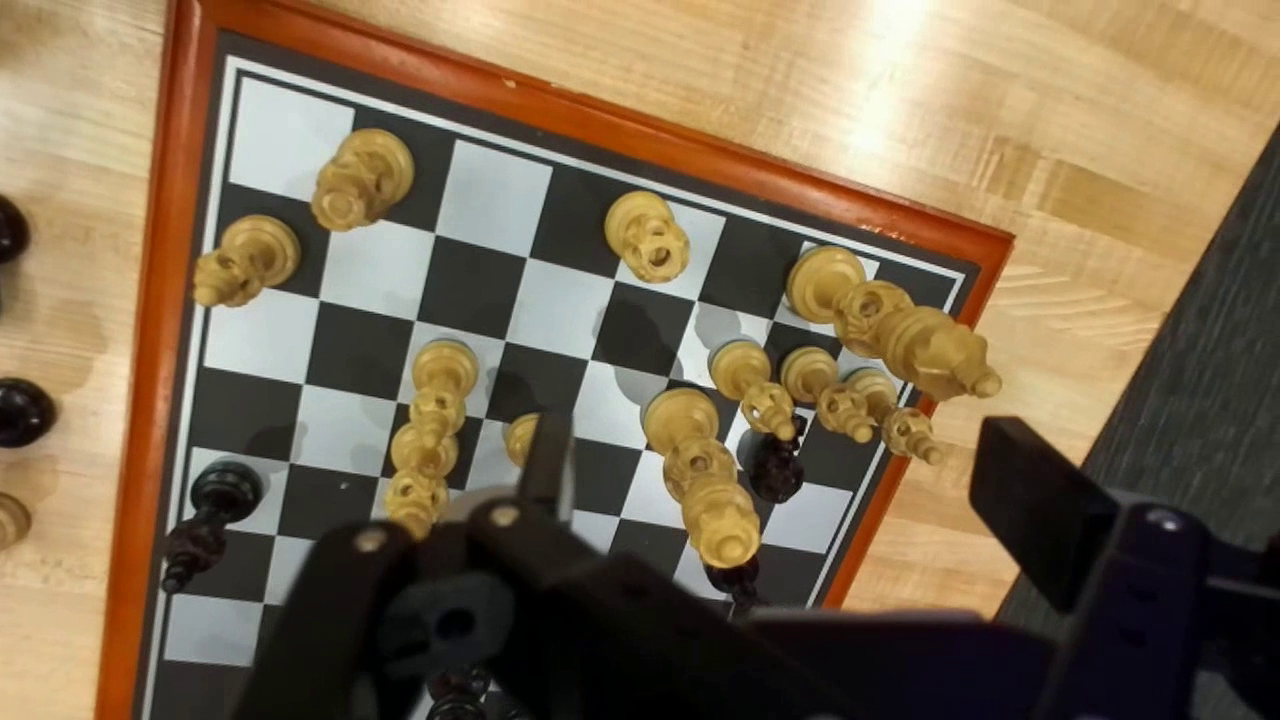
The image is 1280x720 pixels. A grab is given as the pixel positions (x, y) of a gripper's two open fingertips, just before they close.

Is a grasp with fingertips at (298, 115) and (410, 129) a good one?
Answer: No

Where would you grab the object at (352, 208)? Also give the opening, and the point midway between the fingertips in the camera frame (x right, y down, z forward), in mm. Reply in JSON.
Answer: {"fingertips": [[312, 128], [407, 238]], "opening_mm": 46, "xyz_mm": [-95, -60, 251]}

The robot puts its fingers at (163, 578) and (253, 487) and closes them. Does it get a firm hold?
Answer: Yes

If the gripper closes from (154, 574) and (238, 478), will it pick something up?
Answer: Yes

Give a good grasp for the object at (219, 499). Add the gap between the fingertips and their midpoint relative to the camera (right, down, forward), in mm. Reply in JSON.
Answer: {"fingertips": [[146, 546], [261, 512]], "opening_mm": 47, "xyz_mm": [-176, 68, 296]}

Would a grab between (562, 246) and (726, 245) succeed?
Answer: Yes

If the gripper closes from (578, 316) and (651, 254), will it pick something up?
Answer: No

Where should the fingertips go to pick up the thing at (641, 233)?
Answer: [[602, 274], [691, 201]]

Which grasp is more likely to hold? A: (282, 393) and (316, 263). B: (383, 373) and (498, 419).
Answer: B

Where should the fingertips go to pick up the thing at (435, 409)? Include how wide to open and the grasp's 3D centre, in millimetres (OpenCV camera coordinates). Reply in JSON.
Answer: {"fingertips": [[424, 458], [457, 331]], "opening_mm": 58, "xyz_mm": [-80, 15, 294]}

